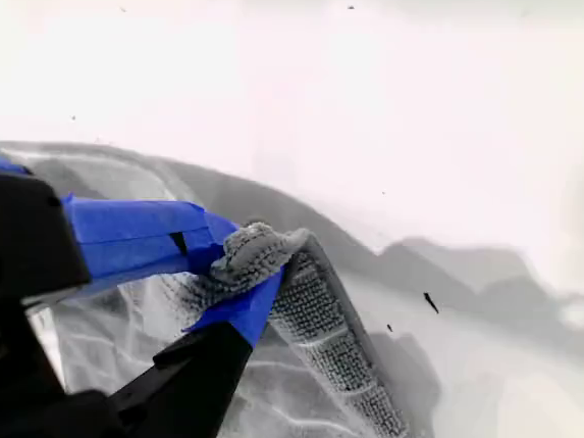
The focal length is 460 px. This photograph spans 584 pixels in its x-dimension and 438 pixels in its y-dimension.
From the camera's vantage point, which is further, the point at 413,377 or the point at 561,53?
the point at 413,377

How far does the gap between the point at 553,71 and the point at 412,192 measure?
0.192ft

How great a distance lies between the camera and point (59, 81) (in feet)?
0.816

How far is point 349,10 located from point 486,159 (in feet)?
0.237

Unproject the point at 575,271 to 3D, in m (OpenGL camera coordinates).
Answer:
(0.091, -0.017, -0.146)

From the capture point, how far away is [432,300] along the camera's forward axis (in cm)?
17.3

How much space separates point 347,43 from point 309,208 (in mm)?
67

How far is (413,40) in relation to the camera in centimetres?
15.6

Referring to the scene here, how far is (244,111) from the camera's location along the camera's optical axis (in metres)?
0.199

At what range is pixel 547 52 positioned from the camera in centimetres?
13.6

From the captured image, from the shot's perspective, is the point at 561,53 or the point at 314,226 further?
the point at 314,226

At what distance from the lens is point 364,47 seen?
0.165m

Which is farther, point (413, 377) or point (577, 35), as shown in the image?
point (413, 377)

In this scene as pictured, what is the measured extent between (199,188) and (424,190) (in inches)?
4.17

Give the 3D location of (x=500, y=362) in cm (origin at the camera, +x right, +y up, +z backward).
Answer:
(7.5, -5.2, -16.4)

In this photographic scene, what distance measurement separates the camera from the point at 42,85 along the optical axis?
255 mm

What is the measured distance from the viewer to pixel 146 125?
22.6cm

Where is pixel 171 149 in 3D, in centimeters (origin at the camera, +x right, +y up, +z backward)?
(-5.7, 3.3, -22.1)

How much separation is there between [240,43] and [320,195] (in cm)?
7.1

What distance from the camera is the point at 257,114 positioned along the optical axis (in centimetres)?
19.6

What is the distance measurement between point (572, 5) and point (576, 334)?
4.02 inches
